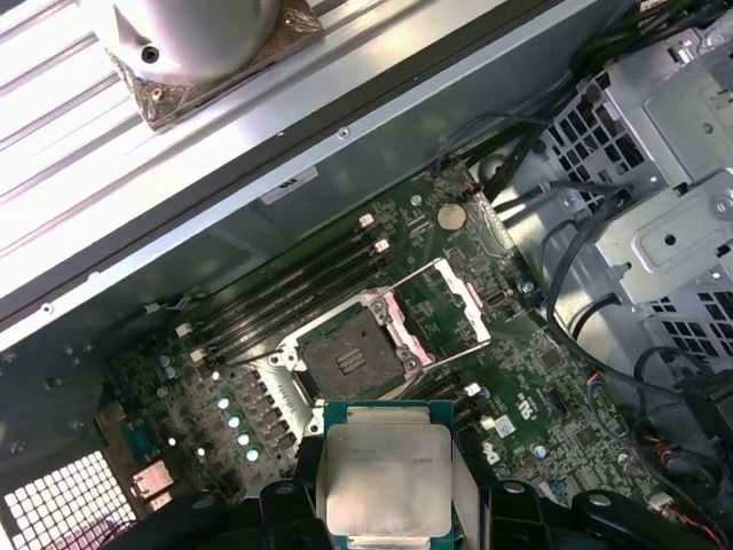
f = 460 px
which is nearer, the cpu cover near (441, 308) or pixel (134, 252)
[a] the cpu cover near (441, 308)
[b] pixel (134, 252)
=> [b]
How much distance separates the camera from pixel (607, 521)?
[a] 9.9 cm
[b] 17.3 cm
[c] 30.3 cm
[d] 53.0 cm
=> [a]
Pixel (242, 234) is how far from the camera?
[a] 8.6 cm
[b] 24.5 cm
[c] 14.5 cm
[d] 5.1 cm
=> [b]
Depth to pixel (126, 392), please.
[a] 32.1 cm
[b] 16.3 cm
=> [a]
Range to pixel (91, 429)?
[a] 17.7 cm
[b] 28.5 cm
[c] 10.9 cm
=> [b]
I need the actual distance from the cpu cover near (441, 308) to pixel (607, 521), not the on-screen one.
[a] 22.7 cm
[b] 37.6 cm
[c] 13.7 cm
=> [a]
